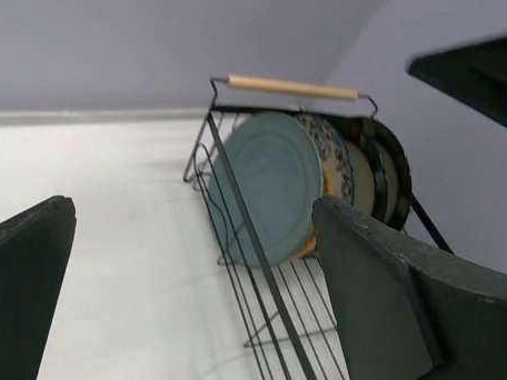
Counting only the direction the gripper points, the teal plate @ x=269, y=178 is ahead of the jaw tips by 10.4 in.
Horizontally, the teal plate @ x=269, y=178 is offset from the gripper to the right.
